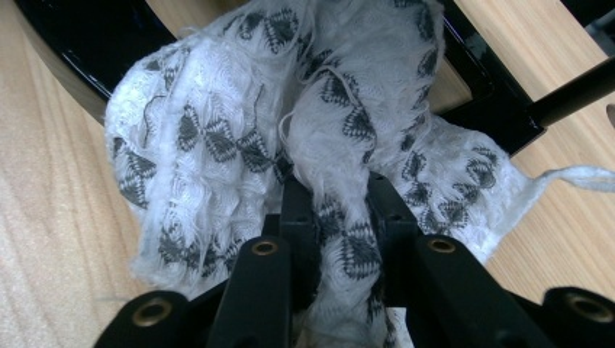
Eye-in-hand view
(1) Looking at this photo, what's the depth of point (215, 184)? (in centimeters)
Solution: about 8.1 centimeters
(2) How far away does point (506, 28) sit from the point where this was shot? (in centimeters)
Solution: about 26.0 centimeters
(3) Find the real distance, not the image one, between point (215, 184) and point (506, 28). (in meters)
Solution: about 0.289 meters
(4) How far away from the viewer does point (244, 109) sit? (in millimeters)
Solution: about 84 millimeters
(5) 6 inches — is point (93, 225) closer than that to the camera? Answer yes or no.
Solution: yes
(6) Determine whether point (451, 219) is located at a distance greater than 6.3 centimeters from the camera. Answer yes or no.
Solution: yes
